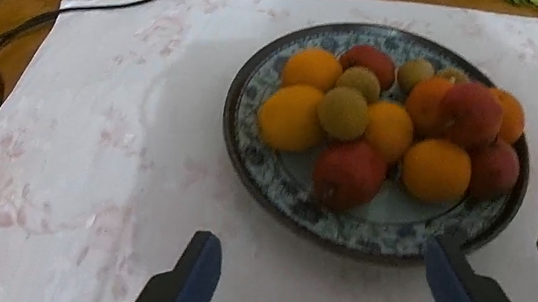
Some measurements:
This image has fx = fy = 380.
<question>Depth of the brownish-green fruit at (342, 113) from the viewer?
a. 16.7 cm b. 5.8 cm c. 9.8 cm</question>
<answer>a</answer>
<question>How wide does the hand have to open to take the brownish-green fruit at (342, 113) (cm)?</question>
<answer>2.2 cm</answer>
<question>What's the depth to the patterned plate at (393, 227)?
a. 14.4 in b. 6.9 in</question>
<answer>b</answer>
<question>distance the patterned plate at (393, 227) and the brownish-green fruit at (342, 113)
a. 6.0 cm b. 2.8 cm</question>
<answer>a</answer>
